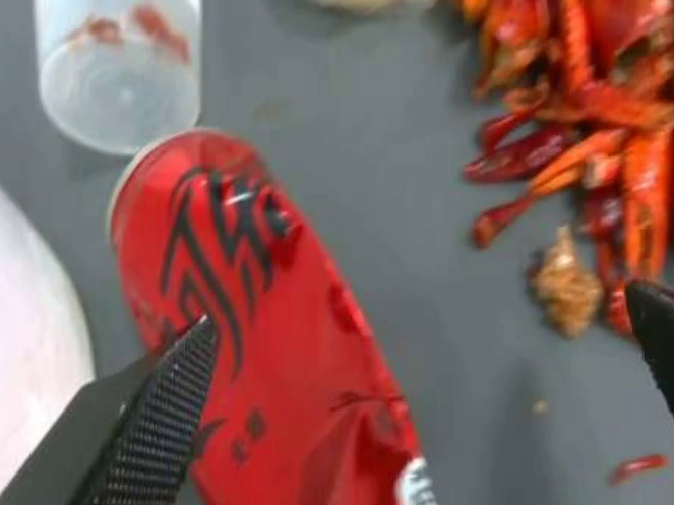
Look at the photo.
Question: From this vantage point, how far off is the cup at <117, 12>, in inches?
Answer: ~7.4 inches

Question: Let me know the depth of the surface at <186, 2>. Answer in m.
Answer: ~0.197 metres

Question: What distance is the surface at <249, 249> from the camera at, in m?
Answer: ~0.139 metres

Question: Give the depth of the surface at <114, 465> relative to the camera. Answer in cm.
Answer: ~8.1 centimetres

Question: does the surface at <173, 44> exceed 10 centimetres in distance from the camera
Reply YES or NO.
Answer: YES

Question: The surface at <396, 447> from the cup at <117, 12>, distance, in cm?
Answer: ~15.8 centimetres

